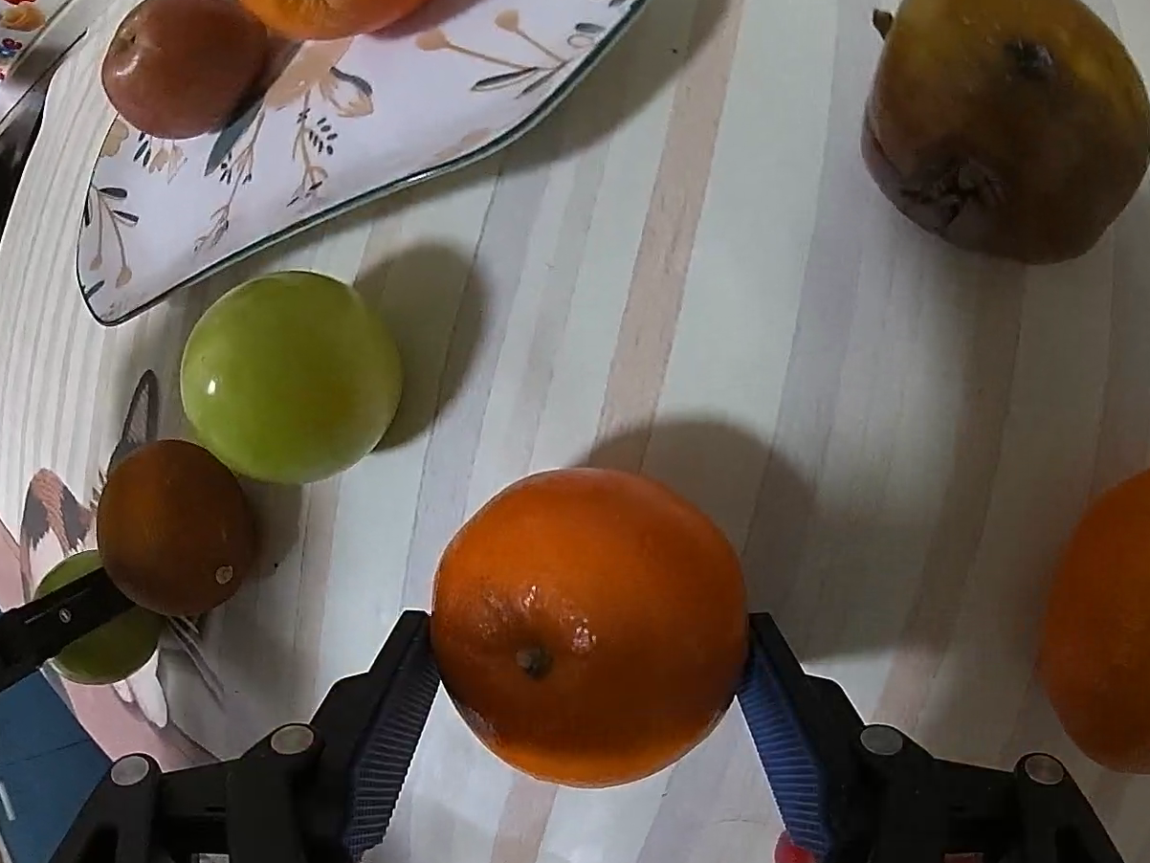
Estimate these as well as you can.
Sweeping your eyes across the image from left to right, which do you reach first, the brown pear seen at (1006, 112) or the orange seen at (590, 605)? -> the orange
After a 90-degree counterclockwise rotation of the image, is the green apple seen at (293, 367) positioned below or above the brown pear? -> below
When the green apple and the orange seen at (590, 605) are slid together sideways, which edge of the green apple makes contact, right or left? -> right
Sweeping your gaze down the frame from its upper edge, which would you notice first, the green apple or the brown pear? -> the brown pear
